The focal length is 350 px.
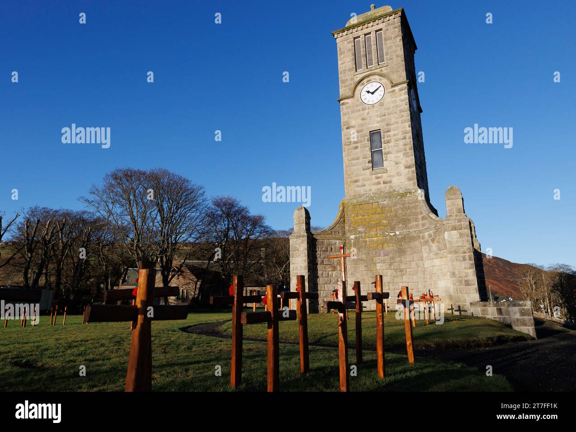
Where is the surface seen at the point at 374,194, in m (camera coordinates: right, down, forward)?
(4.85, -1.20, 19.46)

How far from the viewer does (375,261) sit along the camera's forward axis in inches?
727

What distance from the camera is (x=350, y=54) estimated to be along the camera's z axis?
862 inches

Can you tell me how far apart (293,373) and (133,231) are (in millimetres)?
30343

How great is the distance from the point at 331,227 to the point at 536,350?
1119 centimetres

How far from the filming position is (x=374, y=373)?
20.7 feet

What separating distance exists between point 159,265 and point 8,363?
29443 millimetres

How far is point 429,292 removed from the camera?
51.0ft

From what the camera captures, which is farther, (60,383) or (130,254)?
(130,254)

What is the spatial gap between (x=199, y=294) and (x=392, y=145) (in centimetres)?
3081

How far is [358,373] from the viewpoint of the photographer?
21.0 feet

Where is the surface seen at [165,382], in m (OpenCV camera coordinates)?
(-1.97, 2.68, 5.56)

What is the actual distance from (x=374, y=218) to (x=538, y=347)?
9864mm

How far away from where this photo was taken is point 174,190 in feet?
112

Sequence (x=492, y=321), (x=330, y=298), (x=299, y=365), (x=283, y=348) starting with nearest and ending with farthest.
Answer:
1. (x=299, y=365)
2. (x=283, y=348)
3. (x=492, y=321)
4. (x=330, y=298)

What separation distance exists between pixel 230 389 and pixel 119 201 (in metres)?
30.5

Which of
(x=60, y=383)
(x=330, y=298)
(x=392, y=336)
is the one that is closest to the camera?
(x=60, y=383)

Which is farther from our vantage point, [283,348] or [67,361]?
[283,348]

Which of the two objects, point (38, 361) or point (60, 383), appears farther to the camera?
point (38, 361)

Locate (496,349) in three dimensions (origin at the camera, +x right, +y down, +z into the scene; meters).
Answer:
(5.90, 3.79, 9.85)

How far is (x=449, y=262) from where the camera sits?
1602 cm

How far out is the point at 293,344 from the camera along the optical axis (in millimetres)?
9969

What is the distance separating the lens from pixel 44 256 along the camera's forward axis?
97.8ft
